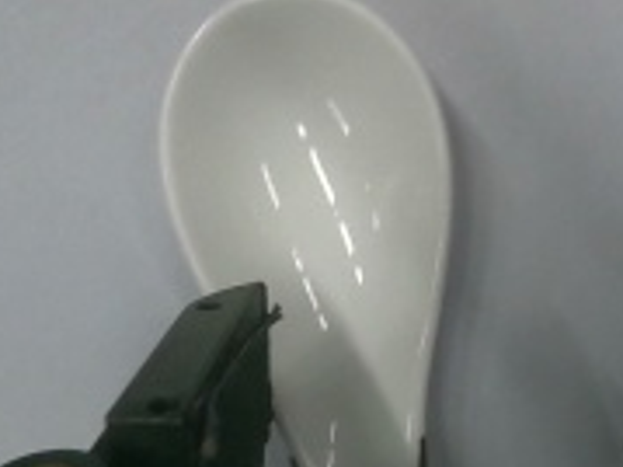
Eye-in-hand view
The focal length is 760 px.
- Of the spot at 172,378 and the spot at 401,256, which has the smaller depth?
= spot at 172,378
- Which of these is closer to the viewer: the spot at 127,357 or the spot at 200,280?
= spot at 200,280
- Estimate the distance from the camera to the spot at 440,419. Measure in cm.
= 11.2
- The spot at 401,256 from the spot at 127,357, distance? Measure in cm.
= 4.9
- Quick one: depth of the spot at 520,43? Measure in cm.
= 13.1
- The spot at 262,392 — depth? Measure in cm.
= 8.9
